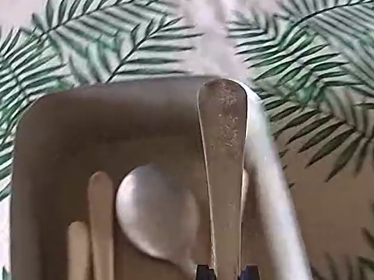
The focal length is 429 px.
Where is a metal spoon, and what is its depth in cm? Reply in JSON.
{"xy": [155, 213], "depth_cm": 21.5}
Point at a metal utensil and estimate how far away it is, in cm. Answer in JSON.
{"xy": [225, 163], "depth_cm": 14.1}
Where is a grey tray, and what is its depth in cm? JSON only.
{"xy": [32, 186], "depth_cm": 19.6}
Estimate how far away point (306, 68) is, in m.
0.307
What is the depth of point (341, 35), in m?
0.334
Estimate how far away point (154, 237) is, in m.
0.212
